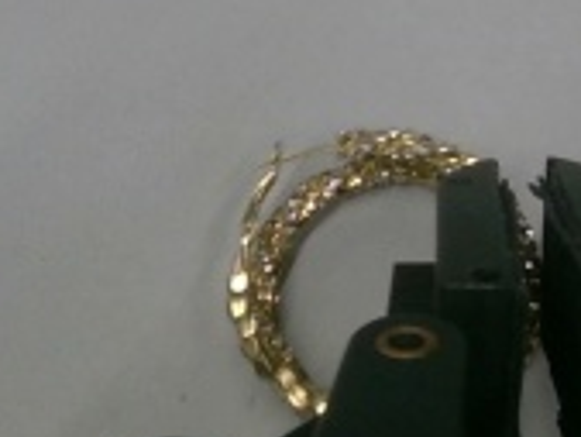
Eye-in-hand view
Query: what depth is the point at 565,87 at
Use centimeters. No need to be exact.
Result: 12 cm
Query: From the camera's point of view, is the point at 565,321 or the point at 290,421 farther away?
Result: the point at 290,421
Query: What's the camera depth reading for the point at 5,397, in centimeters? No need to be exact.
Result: 11 cm
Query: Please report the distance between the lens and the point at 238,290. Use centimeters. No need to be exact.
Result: 11 cm
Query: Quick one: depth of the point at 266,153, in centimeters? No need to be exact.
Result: 12 cm
